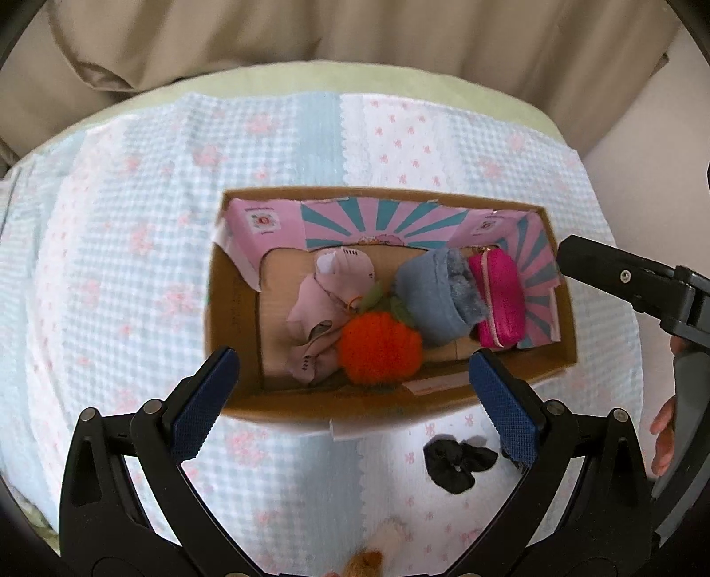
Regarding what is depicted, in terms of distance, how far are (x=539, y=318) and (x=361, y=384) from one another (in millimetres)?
198

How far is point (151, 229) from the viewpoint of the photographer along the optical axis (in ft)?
0.936

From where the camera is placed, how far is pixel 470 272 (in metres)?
0.252

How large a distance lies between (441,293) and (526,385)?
0.523 ft

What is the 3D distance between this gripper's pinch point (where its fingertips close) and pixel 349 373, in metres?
0.108

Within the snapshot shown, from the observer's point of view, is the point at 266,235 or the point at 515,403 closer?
the point at 515,403

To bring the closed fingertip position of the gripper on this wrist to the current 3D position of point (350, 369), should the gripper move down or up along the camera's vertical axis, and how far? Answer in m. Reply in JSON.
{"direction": "down", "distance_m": 0.045}

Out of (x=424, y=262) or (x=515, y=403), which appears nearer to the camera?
(x=515, y=403)

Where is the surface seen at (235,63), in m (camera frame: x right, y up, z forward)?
(-0.243, 0.432, 0.390)

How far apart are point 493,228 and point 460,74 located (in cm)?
48.3

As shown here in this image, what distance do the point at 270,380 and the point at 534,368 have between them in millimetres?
252

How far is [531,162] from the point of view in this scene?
0.405 metres

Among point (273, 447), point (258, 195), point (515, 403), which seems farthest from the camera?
point (273, 447)

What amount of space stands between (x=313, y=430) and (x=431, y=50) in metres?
0.683

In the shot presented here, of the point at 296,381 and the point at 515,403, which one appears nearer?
the point at 515,403

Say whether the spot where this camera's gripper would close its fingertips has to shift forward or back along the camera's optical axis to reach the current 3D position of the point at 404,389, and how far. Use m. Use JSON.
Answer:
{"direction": "forward", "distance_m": 0.076}

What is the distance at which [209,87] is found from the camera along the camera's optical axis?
1.267ft

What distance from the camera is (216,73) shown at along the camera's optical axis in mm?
397

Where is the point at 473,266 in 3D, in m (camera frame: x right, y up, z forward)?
(0.123, 0.010, 0.269)

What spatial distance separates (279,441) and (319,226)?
21.9 centimetres

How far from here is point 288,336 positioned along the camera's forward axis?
26.2 centimetres

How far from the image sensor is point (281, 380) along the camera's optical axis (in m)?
0.247

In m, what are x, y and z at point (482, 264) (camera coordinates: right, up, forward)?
(0.131, 0.012, 0.261)

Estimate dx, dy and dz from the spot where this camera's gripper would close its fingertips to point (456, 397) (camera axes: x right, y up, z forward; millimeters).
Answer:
(74, -53, 46)

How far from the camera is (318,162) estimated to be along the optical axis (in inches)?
13.45

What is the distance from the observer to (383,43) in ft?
1.375

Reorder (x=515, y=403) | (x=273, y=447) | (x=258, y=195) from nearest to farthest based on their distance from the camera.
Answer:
(x=515, y=403), (x=258, y=195), (x=273, y=447)
